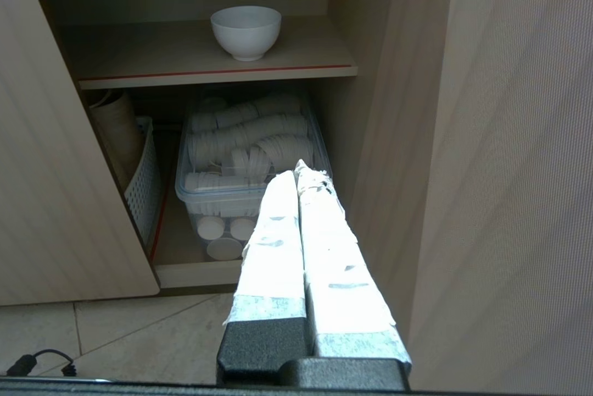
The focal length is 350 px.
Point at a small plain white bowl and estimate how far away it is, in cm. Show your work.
Pixel: (252, 36)
Endpoints: (214, 33), (278, 33)
Size in the image = 278 - 214 = 64 px
Actual size: about 10.3 cm
Distance from the camera = focal length * actual size / size in the image = 350 * 10.3 / 64 = 56.3 cm
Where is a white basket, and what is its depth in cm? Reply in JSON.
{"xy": [143, 193], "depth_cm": 79.1}
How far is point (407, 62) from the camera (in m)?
0.39
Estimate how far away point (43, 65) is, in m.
0.42
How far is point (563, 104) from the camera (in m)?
0.22
